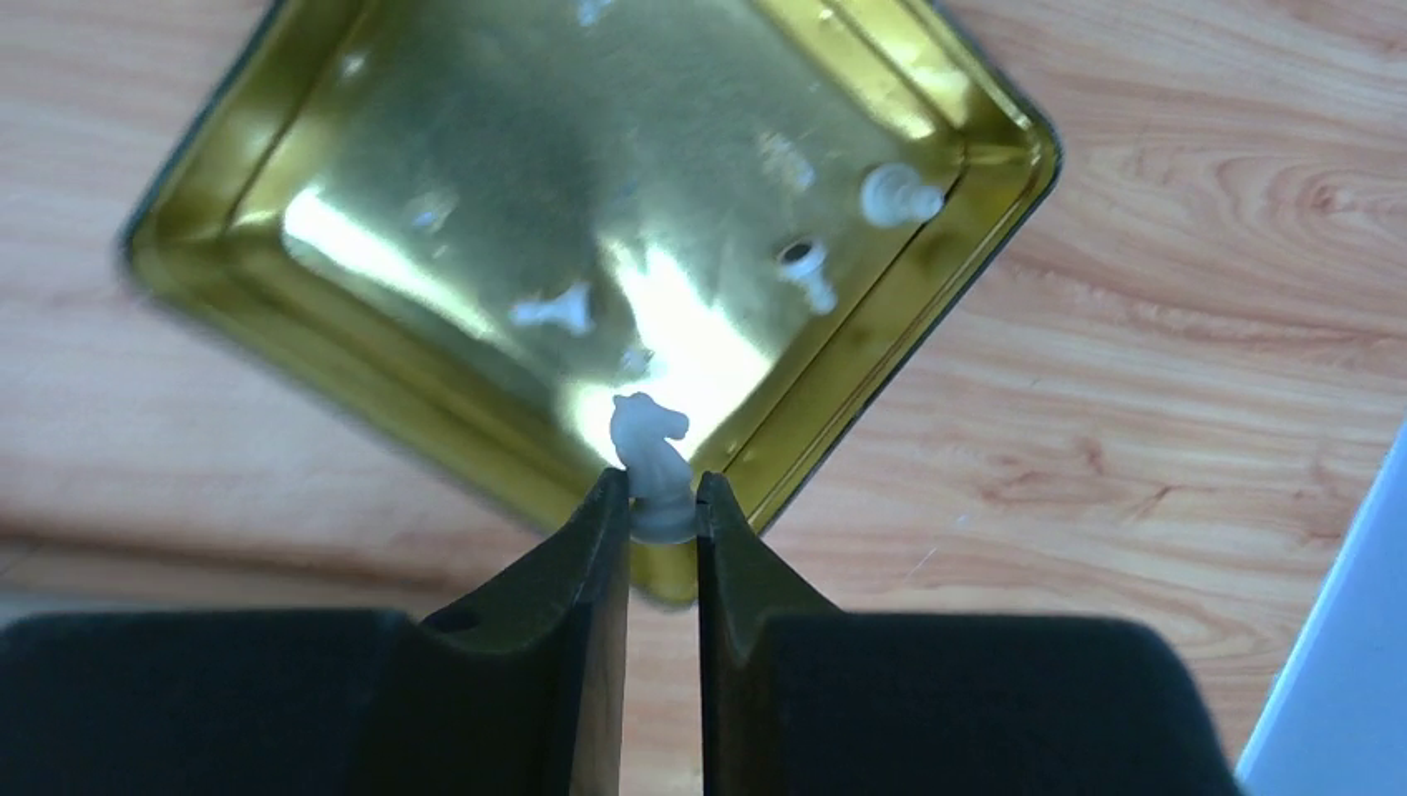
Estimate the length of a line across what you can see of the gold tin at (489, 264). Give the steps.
Real size ~ 20.8 cm
Edge pixels: (131, 264), (983, 264)
Size in pixels = 983 - 131 = 852 px
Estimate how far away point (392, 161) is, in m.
0.21
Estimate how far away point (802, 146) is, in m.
0.22
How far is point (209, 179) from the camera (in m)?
0.18
